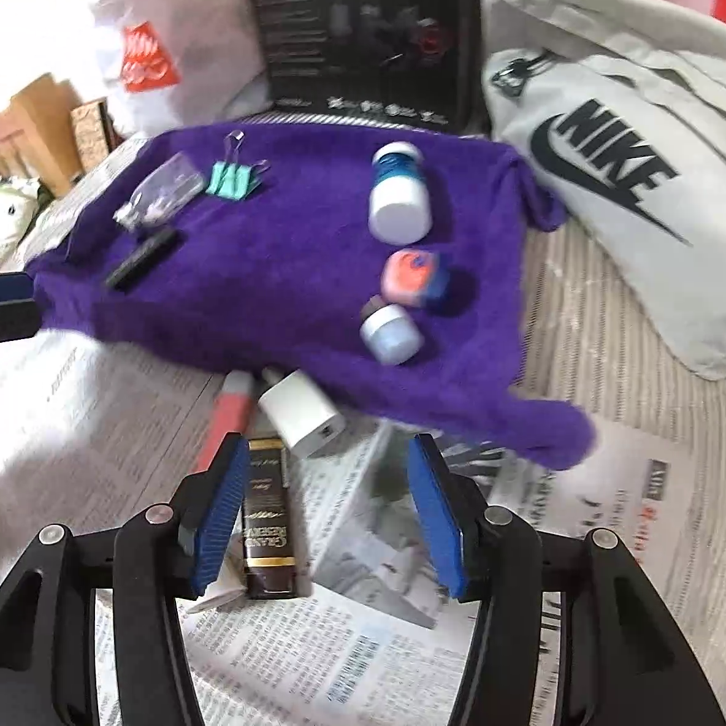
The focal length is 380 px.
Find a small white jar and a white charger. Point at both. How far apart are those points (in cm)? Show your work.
Small white jar: pixel (389, 330), depth ≈ 17.6 cm
White charger: pixel (301, 409), depth ≈ 15.9 cm
Offset in the image plane ≈ 5.3 cm
Depth offset = 17.6 − 15.9 = 1.7 cm
Straight-line distance = √(offset in the image plane² + depth offset²) = √(5.3² + 1.7²) = 5.6 cm
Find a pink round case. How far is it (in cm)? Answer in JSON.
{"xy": [412, 276], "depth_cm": 19.3}
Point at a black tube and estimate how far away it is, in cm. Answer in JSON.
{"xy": [142, 257], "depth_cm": 24.6}
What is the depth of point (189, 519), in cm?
7.4
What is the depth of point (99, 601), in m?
0.133
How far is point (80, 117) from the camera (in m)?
0.599
